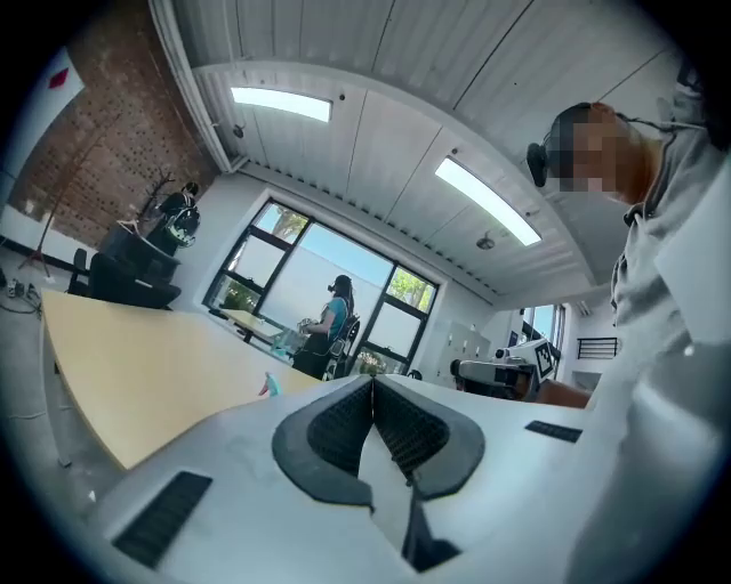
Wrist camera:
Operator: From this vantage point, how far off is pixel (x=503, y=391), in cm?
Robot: Maybe 20.8 cm.
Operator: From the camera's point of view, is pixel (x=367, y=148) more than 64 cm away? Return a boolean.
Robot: True
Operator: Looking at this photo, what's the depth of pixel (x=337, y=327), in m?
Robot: Estimated at 1.570 m.
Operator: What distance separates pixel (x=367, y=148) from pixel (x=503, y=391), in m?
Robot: 2.065 m
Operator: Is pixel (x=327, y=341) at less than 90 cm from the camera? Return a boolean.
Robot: False
